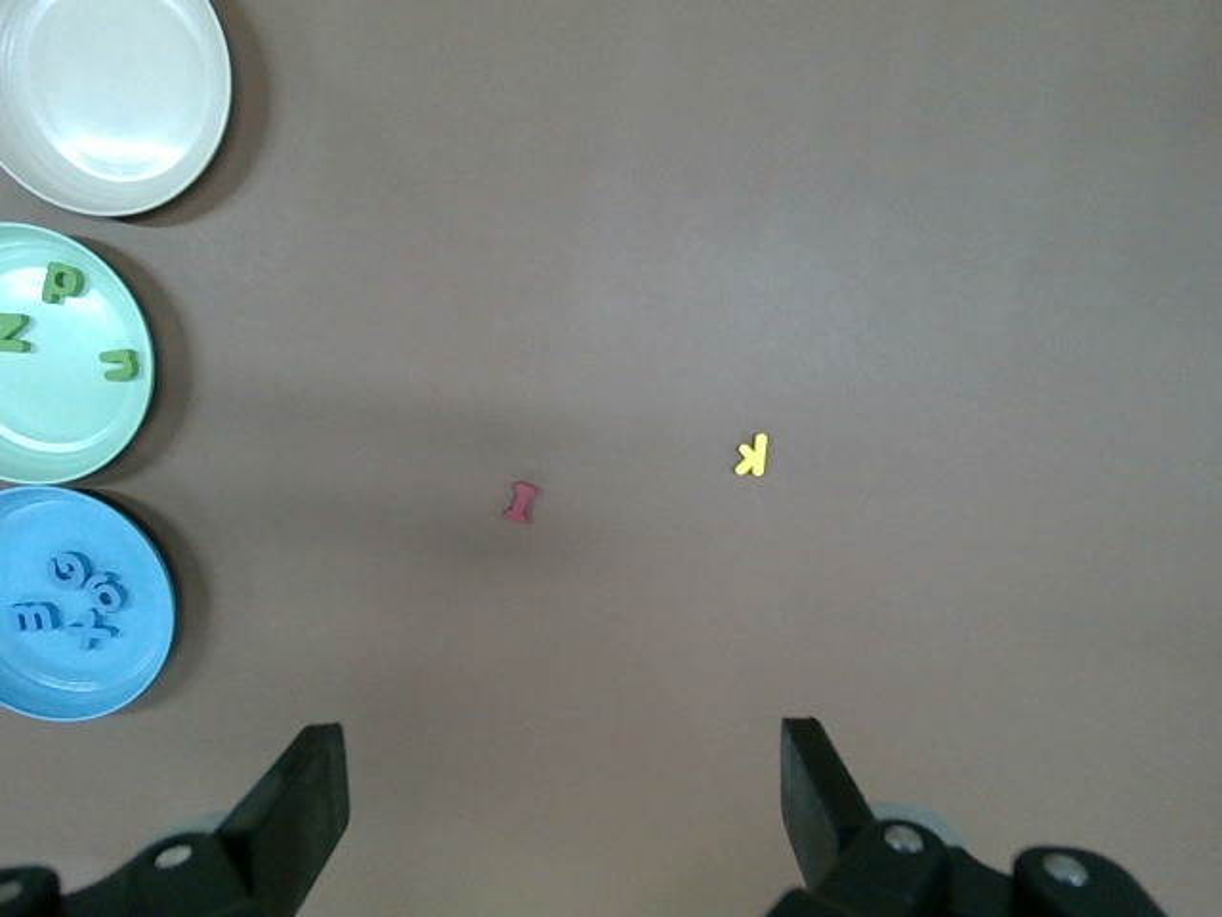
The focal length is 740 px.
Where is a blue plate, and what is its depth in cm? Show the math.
Position in the image: (86, 591)
Edges: (87, 497), (87, 719)
Size in the image = 719 - 497 = 222 px
True size ~ 18.6 cm
Distance = focal length * true size / size in the image = 740 * 18.6 / 222 = 62.0 cm
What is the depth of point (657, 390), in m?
0.581
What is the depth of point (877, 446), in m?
0.583
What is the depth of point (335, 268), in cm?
57.4
